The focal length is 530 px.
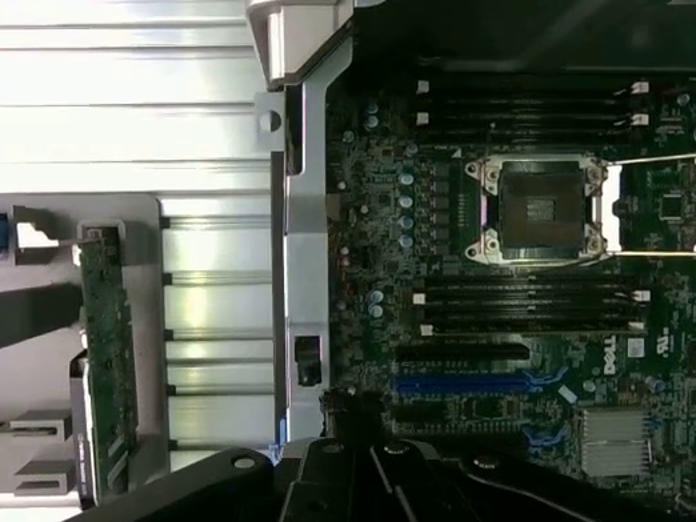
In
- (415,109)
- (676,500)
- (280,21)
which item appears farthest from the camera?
(676,500)

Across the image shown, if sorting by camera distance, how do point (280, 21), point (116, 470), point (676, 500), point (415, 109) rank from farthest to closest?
point (676, 500) > point (415, 109) > point (116, 470) > point (280, 21)

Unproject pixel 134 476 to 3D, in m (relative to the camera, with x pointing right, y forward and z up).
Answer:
(-0.137, 0.329, -0.138)

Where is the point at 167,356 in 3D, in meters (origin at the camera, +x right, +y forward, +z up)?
(-0.127, 0.364, -0.067)

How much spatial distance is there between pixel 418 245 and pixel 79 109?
252 millimetres

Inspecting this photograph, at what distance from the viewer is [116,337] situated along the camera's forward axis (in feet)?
1.036

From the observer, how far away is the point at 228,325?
0.365 m

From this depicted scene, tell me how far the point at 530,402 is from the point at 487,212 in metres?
0.134

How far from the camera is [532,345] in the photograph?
14.22 inches

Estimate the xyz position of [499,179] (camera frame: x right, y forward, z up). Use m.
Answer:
(0.100, 0.354, 0.055)

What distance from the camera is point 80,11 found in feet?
1.151

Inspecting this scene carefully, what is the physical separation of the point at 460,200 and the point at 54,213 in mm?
278

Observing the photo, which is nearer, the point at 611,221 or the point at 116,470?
the point at 116,470

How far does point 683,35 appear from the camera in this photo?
299 mm

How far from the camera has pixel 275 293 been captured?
1.160 ft

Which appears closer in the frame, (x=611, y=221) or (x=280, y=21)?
(x=280, y=21)

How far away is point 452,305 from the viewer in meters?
0.355

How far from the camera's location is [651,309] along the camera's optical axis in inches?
14.41

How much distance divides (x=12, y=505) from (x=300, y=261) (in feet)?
1.070

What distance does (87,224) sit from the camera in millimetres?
314

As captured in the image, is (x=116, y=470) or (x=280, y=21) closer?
(x=280, y=21)

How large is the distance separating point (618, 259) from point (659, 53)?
5.17 inches

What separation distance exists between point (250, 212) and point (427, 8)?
0.179 metres
